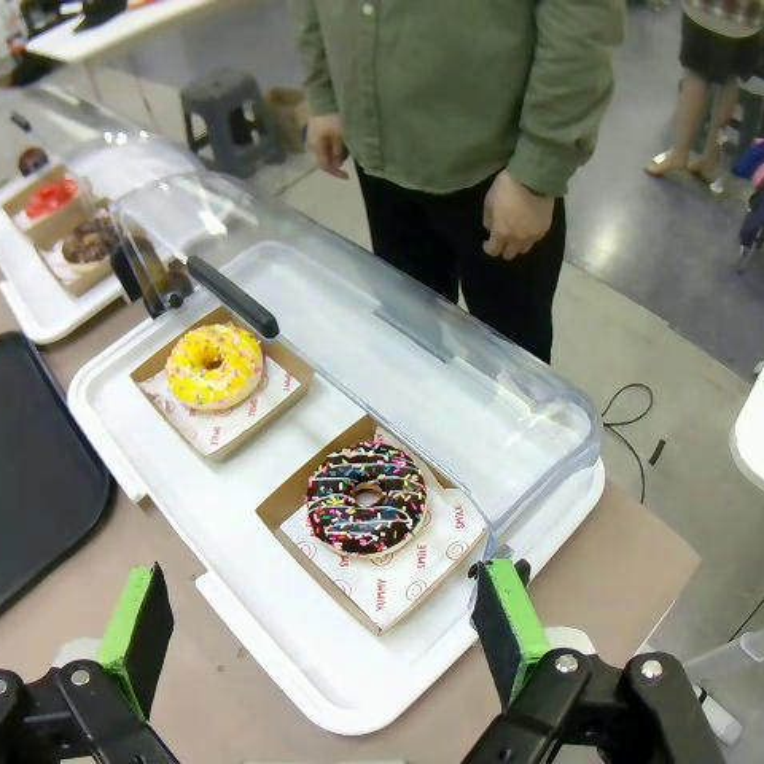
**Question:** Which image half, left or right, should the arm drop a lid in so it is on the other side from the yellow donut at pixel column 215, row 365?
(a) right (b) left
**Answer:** (a)

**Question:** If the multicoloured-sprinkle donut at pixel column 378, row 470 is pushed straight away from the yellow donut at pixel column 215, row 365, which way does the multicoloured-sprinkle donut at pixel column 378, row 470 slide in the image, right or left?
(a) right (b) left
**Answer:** (a)

